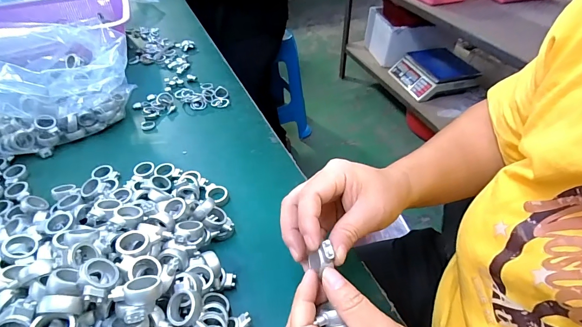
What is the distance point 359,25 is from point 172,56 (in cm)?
181.0

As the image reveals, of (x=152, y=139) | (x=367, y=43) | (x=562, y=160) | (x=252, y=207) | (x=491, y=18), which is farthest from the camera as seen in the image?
(x=367, y=43)

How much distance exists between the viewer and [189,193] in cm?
38.0

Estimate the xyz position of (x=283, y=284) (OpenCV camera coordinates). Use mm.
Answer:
(-8, 117, 313)

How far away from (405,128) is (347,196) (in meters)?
1.41

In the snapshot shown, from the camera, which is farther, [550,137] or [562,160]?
[550,137]

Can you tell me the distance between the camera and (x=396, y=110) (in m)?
1.57

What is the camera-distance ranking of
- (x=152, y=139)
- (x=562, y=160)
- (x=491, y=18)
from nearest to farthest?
(x=562, y=160) → (x=152, y=139) → (x=491, y=18)

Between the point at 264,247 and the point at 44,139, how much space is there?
1.168 feet

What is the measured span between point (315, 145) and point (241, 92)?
0.94 metres

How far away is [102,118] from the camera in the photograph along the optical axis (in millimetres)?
477

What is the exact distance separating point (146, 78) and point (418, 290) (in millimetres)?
571

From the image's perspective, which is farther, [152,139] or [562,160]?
[152,139]

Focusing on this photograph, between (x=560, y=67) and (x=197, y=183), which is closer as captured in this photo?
(x=560, y=67)

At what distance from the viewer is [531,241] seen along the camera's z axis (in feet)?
0.65

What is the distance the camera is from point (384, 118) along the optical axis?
5.118ft

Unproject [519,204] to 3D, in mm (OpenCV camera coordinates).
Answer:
(149, 27, 215)

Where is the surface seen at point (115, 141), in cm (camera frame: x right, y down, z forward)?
(-25.4, -3.1, 46.7)

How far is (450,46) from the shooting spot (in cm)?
150.0

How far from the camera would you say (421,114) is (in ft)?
4.57

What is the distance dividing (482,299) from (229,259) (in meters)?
0.22

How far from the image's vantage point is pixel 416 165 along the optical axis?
30.4 cm

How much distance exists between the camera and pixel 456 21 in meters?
1.07
